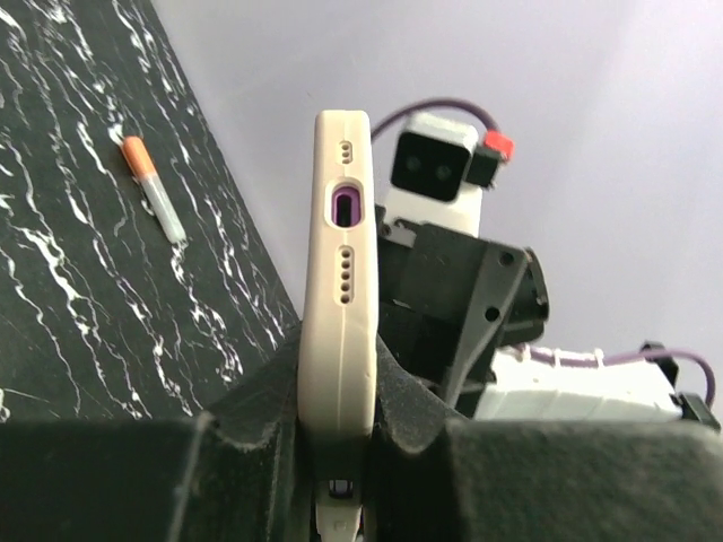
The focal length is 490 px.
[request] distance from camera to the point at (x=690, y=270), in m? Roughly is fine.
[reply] Close to 0.69 m.
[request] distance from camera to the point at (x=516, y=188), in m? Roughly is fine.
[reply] Close to 0.71 m.
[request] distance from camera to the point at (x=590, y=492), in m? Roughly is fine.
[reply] Close to 0.03 m.
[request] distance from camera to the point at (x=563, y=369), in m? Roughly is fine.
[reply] Close to 0.41 m.
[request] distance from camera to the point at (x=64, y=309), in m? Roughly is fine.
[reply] Close to 0.36 m.
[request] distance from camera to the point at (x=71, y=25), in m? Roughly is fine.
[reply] Close to 0.50 m.
